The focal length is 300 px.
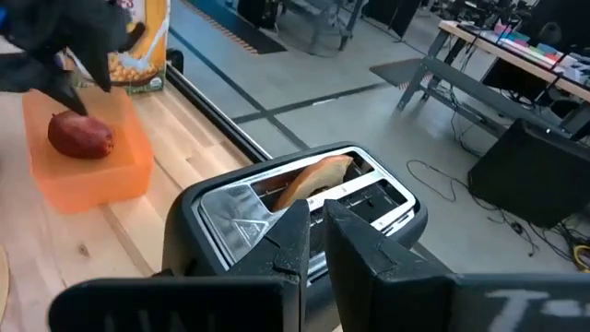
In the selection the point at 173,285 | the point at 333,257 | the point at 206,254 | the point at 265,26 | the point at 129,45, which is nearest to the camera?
the point at 173,285

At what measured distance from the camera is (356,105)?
2.638 m

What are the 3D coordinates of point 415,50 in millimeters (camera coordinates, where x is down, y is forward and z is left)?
(-1654, 4308, -1764)

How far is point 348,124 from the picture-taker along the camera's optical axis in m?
2.377

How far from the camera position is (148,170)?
39.7cm

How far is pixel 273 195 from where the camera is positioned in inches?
10.15

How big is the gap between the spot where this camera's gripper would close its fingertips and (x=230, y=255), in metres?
0.112

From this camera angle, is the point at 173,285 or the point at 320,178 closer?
the point at 173,285

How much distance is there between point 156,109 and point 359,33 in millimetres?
4163

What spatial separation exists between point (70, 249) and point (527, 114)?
272.2cm

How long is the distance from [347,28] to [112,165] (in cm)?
335.6

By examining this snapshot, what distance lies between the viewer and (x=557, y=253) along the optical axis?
73.84 inches

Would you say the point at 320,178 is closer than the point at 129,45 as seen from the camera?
Yes

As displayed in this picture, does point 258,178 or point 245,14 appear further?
point 245,14

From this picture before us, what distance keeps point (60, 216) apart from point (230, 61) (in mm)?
2461

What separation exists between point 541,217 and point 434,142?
0.893 meters

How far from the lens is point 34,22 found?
301 millimetres

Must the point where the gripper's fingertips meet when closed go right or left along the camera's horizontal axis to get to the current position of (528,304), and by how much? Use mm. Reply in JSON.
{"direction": "right", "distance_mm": 18}

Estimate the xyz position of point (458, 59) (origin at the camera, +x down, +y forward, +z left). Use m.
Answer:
(-0.959, 2.709, -1.506)

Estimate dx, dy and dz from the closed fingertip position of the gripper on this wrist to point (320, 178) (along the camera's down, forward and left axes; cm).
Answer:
(-0.6, 17.0, -1.5)

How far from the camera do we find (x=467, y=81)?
2.376 meters

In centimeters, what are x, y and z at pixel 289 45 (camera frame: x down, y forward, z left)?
(-128.1, 322.3, 3.1)

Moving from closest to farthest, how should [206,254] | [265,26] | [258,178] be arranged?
[206,254] < [258,178] < [265,26]

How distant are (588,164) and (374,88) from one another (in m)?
1.753

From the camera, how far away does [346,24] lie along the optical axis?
3.413 m

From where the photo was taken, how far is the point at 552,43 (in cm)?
226.5

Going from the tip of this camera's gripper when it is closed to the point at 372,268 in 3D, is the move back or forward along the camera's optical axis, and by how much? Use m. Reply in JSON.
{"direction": "back", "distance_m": 0.047}
